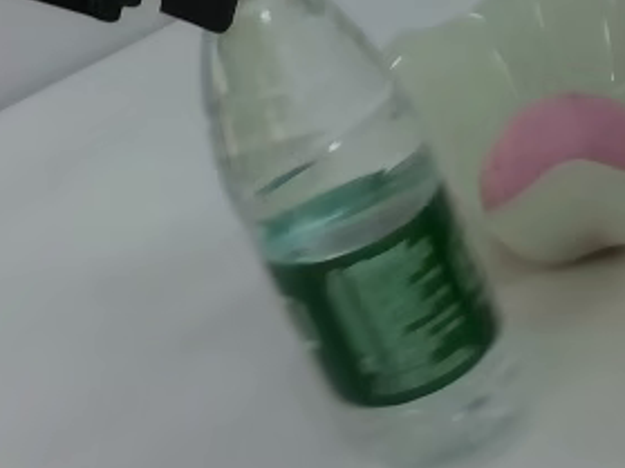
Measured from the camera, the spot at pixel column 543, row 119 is 483 mm away.
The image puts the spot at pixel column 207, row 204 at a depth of 660 mm.
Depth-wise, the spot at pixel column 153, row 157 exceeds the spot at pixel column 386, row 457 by 326 mm.
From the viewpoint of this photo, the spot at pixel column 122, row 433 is 501 mm away.
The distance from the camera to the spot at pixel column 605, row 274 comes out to 479 mm.
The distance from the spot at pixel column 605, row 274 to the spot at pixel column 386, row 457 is 116 mm.
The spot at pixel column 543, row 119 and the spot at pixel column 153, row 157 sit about 311 mm from each other.
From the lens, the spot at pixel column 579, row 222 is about 462 mm away.
